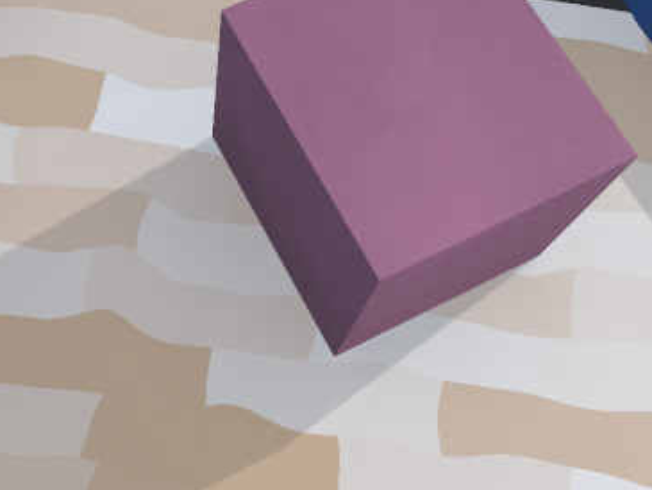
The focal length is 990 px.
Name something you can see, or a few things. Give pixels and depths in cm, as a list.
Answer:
- block (406, 127): 18.1 cm

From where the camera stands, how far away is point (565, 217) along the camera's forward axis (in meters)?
0.204

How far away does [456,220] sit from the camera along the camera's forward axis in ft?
0.576

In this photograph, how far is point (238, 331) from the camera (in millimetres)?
217

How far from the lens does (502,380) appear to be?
222 mm

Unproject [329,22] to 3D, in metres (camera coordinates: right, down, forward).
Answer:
(0.001, -0.042, 0.187)

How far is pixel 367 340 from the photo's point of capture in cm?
22.0

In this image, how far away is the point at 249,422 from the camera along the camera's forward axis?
8.27 inches

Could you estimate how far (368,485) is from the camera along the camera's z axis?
209mm

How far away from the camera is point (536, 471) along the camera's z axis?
8.48 inches
